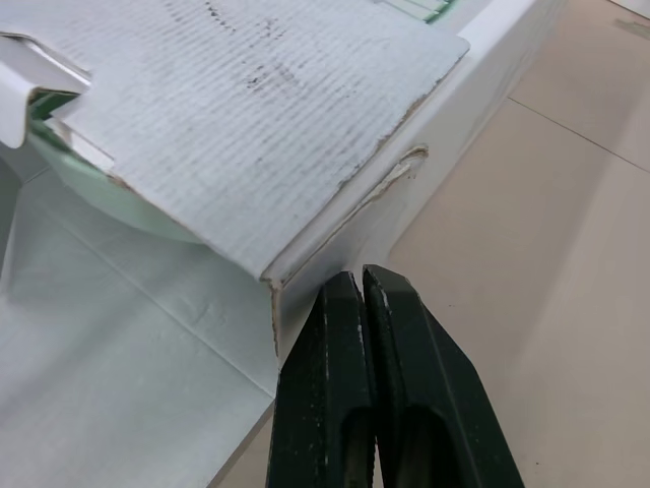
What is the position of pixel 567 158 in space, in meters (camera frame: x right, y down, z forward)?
(0.125, -0.045, 0.205)

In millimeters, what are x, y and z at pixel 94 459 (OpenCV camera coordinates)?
(-71, 66, 121)

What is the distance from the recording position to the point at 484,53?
0.346 feet

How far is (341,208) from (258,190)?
1.6 centimetres

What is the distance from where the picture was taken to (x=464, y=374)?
6.4cm

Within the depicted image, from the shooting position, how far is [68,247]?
152 mm

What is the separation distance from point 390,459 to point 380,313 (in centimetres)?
2.4

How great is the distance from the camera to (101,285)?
0.482 feet

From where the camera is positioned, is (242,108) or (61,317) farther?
(61,317)

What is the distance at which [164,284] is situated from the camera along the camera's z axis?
0.150 meters

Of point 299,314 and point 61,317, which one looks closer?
point 299,314

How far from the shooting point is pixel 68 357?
0.135 metres

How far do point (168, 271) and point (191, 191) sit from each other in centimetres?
9.2

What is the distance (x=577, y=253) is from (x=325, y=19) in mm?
144

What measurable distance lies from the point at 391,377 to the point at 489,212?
141 millimetres

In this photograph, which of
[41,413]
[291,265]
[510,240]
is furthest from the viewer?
[510,240]

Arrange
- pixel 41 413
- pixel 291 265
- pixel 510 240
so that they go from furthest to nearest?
1. pixel 510 240
2. pixel 41 413
3. pixel 291 265

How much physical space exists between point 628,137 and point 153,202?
25.3 cm

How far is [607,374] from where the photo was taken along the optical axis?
14.2 cm

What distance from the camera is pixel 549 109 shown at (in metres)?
0.226

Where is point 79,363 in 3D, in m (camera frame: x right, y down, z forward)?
(-0.084, 0.040, 0.134)

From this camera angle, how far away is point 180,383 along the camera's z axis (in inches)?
5.15

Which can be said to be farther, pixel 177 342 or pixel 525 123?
pixel 525 123
